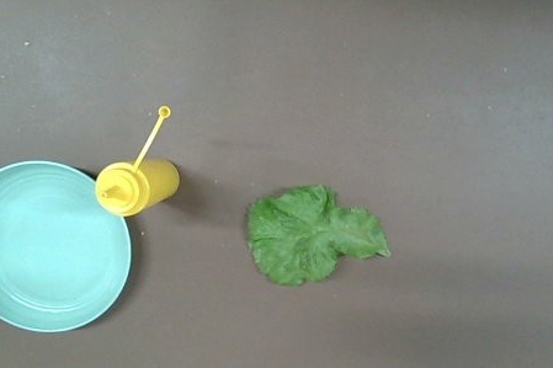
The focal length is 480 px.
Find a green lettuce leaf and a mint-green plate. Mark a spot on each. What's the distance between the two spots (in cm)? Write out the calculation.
Green lettuce leaf: pixel (298, 230), depth ≈ 55.6 cm
Mint-green plate: pixel (41, 252), depth ≈ 55.7 cm
Difference across the image ≈ 30.3 cm
Depth difference = 55.7 − 55.6 = 0.1 cm
Straight-line distance = √(difference across the image² + depth difference²) = √(30.3² + 0.1²) = 30.3 cm
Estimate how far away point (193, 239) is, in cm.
56.5
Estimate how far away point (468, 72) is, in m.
0.543
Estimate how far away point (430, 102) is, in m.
0.547
